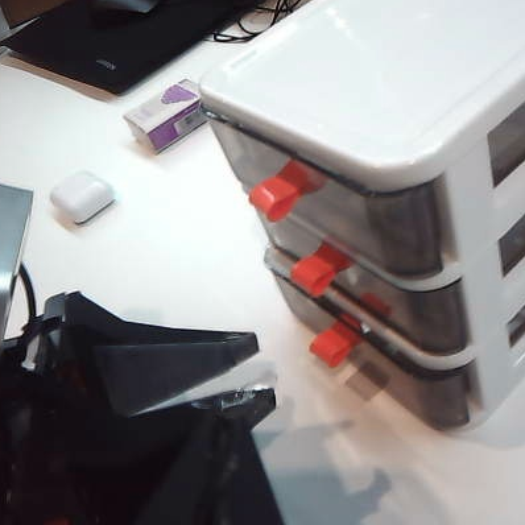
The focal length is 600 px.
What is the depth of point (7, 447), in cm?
21.0
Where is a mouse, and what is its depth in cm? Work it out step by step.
Position in the image: (119, 0)
Opposite edges: (94, 0), (158, 2)
Apparent size = √((158 − 94)² + (2 − 0)²) = 64 px
Physical size ≈ 8.9 cm
Distance = focal length × physical size ÷ apparent size = 600 × 8.9 ÷ 64 = 83.4 cm
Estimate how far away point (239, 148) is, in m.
0.266
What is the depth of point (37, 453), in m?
0.206
